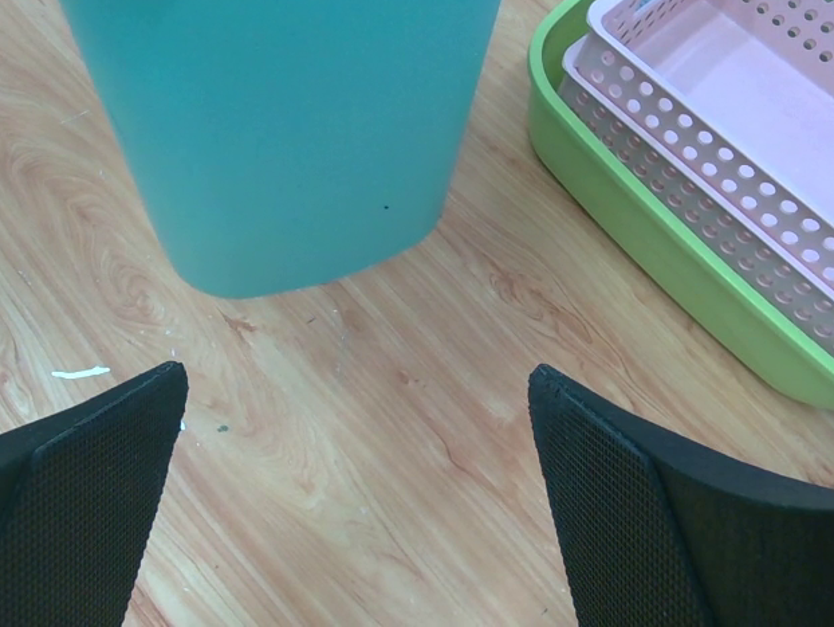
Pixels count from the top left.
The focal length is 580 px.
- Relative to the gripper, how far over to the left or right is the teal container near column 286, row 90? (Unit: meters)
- Left by 0.033 m.
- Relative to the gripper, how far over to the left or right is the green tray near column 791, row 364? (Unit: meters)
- Right by 0.255 m.
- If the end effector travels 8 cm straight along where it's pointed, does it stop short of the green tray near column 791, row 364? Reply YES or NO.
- YES.
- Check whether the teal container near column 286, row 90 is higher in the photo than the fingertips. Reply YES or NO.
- YES.
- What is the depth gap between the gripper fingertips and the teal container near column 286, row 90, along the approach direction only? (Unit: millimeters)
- 140 mm.
